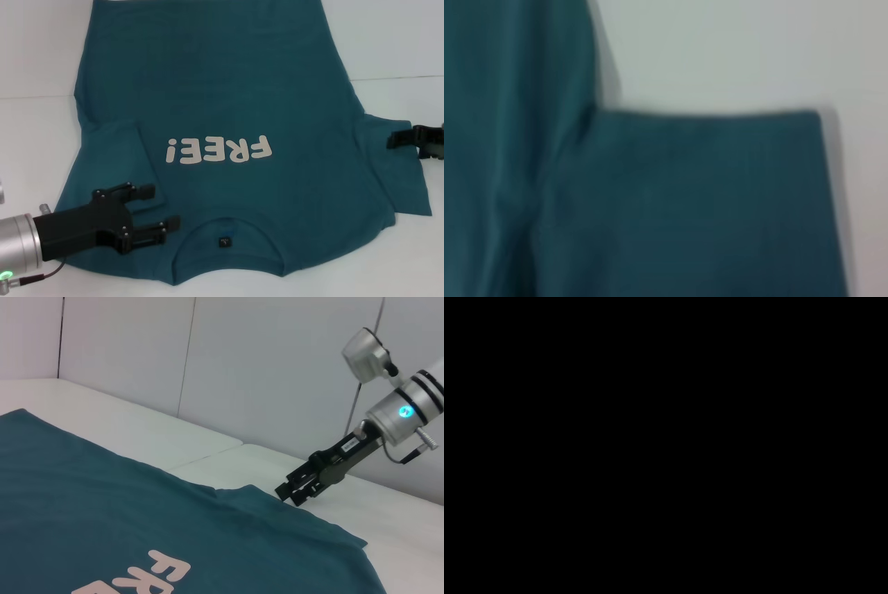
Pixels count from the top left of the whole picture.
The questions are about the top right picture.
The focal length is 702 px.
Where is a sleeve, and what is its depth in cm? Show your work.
Location: (694, 227)
Edges: (540, 222), (841, 220)
Span in pixels = sqrt((841 - 540)**2 + (222 - 220)**2) = 301 px
True span ~ 9.9 cm
Distance = focal length * true span / span in pixels = 702 * 9.9 / 301 = 23.1 cm
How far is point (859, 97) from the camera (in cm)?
23.0
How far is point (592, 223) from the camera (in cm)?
24.2
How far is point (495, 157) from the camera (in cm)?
26.8
